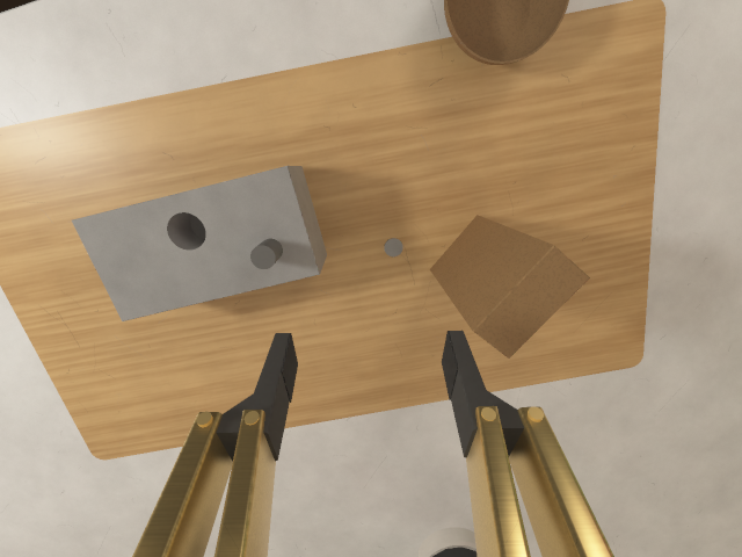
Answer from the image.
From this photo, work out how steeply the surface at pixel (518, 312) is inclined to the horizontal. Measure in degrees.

Approximately 0°.

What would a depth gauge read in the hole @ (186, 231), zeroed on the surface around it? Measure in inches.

Approximately 1.5 inches.

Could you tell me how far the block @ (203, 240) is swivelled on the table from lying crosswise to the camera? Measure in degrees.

Approximately 13°.

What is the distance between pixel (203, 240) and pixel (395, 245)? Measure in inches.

Approximately 6.9 inches.

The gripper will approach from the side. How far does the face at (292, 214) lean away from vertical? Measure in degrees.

Approximately 90°.

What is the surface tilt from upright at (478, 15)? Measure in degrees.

Approximately 90°.

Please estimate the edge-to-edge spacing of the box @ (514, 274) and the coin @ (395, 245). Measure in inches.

Approximately 1.3 inches.

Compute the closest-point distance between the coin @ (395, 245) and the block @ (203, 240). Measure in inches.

Approximately 2.2 inches.

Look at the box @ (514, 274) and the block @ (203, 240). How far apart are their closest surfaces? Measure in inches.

Approximately 4.1 inches.

